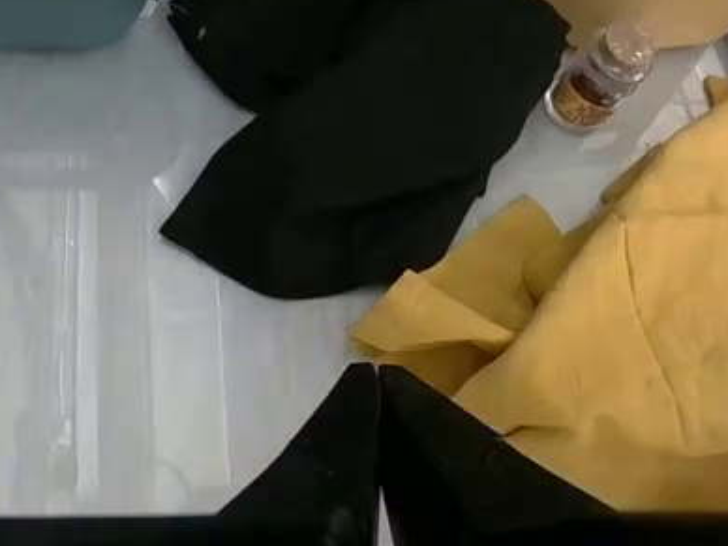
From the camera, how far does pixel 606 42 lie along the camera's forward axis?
13.68 inches

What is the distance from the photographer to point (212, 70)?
342 mm

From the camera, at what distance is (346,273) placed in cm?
31.1

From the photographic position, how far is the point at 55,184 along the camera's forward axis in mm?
303

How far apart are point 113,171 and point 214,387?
12.7 cm

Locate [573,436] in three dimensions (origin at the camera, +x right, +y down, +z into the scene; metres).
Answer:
(0.091, 0.071, 0.270)

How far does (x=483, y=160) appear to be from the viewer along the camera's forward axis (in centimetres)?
34.2

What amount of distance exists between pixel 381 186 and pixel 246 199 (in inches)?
2.77

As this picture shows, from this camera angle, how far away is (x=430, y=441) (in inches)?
2.92

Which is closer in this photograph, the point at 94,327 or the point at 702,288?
the point at 94,327

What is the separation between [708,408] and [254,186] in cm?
23.6

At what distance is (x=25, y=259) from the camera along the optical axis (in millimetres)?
286

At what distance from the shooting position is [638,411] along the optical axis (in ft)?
0.899

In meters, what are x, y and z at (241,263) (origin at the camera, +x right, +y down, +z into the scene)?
(-0.062, -0.005, 0.303)

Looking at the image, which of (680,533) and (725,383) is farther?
(725,383)

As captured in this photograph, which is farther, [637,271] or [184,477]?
[637,271]

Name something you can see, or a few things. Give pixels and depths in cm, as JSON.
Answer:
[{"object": "black cloth", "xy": [359, 124], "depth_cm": 31.4}]

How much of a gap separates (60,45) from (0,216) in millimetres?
103
